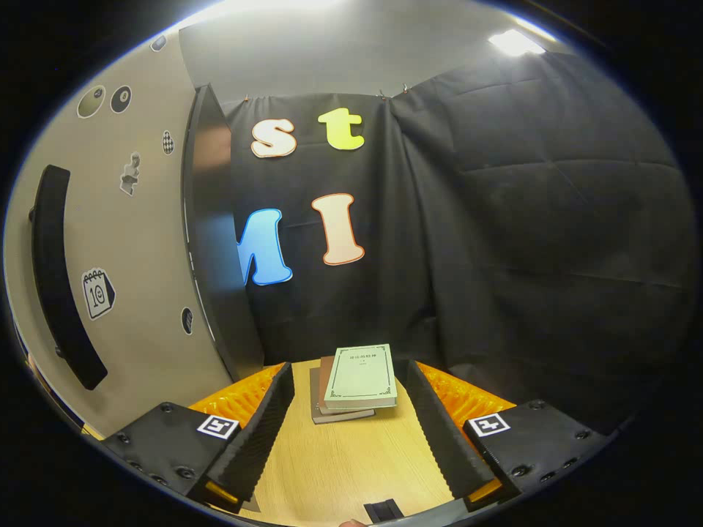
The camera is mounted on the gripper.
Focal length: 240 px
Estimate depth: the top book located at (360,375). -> around 51.1 centimeters
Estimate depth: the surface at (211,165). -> around 40.9 centimeters
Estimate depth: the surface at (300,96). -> around 82.6 centimeters
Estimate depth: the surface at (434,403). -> around 8.6 centimeters
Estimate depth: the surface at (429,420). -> around 8.5 centimeters
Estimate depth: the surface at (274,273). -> around 79.3 centimeters
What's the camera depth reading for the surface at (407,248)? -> around 86.5 centimeters
